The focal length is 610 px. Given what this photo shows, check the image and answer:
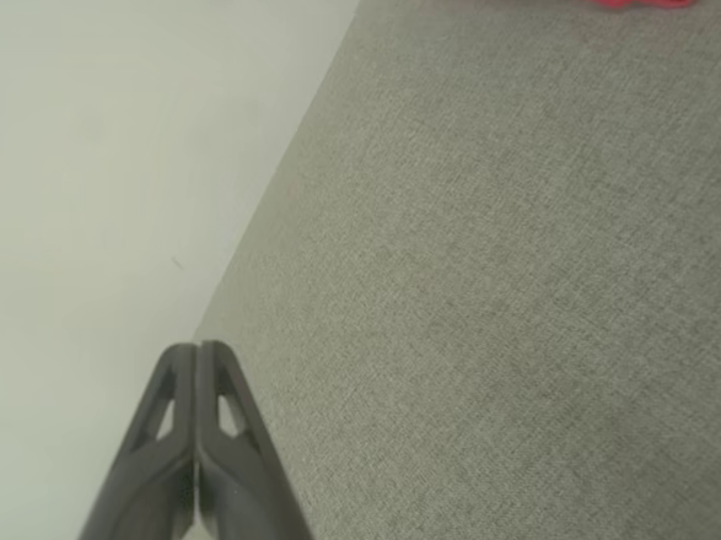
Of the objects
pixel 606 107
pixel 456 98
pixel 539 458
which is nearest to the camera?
pixel 539 458

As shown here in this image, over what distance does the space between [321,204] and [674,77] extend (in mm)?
219

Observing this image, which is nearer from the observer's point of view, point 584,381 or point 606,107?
point 584,381

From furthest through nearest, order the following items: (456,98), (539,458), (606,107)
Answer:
(456,98) → (606,107) → (539,458)

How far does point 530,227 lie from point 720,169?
59mm

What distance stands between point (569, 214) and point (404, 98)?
156 mm

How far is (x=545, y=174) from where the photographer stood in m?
0.241

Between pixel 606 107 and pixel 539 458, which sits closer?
pixel 539 458

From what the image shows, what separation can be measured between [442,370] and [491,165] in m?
0.087

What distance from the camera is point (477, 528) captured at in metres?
0.196

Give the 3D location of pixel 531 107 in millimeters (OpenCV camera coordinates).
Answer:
(63, -62, 261)

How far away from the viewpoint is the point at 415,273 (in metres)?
0.279

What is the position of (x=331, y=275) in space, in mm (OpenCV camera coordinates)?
(-17, 3, 348)

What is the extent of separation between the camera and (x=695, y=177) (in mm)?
195

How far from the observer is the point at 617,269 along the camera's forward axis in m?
0.201

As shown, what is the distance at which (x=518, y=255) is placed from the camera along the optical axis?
23.4 cm

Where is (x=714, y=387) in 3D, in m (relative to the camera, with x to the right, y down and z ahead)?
(0.085, 0.030, 0.166)

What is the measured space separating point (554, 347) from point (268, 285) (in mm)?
244

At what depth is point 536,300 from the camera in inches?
8.62

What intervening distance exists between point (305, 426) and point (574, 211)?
0.156 meters

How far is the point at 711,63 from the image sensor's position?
0.681 ft

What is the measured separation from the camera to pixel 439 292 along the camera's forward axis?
26.0 centimetres
